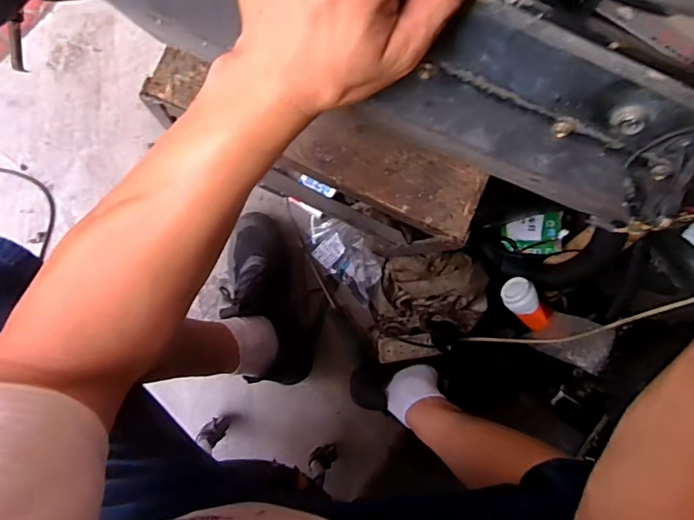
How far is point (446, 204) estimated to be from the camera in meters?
0.492

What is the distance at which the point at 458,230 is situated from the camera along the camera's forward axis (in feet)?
1.628

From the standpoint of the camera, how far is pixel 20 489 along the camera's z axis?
22.5 centimetres

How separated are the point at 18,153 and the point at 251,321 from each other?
0.465m

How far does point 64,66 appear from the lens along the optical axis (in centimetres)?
75.8

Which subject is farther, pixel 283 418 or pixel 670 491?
pixel 283 418

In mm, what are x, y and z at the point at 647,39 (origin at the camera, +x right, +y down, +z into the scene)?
(496, -365, 778)

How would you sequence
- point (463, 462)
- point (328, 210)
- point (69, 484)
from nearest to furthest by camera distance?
point (69, 484) < point (463, 462) < point (328, 210)

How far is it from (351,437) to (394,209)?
0.543 m

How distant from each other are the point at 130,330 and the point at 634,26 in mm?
890

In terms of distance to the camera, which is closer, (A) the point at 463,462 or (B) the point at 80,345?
(B) the point at 80,345

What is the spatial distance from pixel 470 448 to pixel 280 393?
364 mm

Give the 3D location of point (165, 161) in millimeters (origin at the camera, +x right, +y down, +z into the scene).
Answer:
(-107, -58, 278)

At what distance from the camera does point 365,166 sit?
1.558 feet

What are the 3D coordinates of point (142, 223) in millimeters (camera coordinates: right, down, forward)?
(-119, -21, 274)

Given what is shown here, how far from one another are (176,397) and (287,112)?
26.86 inches

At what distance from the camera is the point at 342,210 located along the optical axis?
0.689 m

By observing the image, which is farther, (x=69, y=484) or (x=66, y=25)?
(x=66, y=25)

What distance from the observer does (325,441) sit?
0.859m

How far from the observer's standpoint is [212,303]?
813 millimetres

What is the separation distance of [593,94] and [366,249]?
22.71 inches

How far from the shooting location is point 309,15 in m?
0.227

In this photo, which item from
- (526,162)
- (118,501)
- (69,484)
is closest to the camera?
(69,484)
